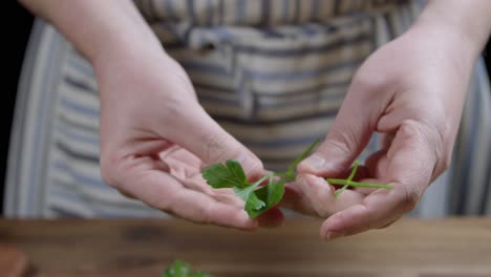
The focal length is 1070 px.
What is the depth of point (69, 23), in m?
0.730
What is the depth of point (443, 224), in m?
0.816
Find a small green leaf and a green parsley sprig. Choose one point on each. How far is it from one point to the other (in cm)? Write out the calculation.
Small green leaf: pixel (226, 175), depth ~ 61.7 cm
Green parsley sprig: pixel (274, 182), depth ~ 63.1 cm
Difference in the image plane ~ 2.9 cm
Depth difference = 63.1 - 61.7 = 1.4 cm
Distance = sqrt(difference in the image plane**2 + depth difference**2) = sqrt(2.9**2 + 1.4**2) = 3.2 cm
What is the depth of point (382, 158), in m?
0.662
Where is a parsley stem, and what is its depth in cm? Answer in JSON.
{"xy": [358, 184], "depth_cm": 61.3}
